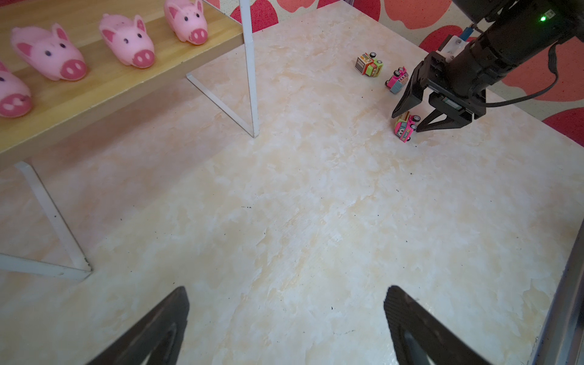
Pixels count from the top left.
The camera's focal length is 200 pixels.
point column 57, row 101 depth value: 16 centimetres
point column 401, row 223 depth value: 31 centimetres
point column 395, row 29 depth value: 62 centimetres
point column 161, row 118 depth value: 37 centimetres
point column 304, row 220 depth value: 30 centimetres
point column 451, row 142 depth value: 39 centimetres
